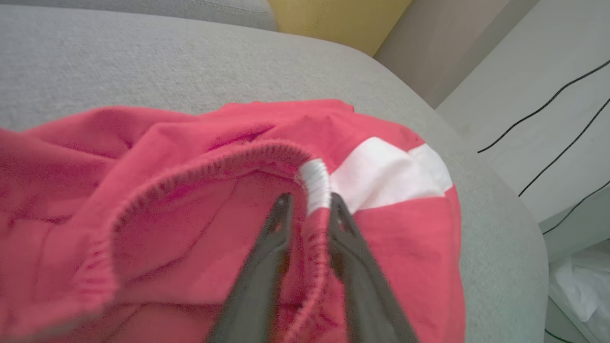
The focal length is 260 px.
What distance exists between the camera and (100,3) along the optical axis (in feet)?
1.072

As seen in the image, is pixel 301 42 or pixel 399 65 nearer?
pixel 301 42

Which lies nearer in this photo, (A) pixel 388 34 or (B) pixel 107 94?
(B) pixel 107 94

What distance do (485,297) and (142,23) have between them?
37.1 centimetres

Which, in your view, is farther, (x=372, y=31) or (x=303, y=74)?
(x=372, y=31)

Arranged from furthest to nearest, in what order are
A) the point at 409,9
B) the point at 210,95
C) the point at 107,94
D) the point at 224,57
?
the point at 409,9 → the point at 224,57 → the point at 210,95 → the point at 107,94

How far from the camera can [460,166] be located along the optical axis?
0.343 meters

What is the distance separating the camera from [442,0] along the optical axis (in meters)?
0.622

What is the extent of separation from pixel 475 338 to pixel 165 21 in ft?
1.215

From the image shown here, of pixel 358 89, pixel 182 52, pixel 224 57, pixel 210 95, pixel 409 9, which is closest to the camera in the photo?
pixel 210 95

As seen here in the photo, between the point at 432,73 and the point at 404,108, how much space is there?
0.399 meters

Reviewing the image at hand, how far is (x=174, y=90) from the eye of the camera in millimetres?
180

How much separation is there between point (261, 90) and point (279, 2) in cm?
41.8

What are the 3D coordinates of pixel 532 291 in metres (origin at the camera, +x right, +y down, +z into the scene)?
(0.221, 0.117, 0.233)

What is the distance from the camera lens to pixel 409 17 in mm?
678

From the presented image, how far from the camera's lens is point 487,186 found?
0.342 meters

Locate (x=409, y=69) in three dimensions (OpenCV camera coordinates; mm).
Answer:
(290, -284, 715)

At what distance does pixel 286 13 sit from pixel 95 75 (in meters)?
0.485

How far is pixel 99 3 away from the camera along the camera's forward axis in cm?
32.6

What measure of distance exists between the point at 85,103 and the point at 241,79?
0.119 meters

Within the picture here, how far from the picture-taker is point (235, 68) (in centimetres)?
23.8

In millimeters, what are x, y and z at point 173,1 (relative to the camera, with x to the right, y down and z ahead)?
(-199, -257, 389)

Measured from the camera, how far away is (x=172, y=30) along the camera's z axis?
0.238 m
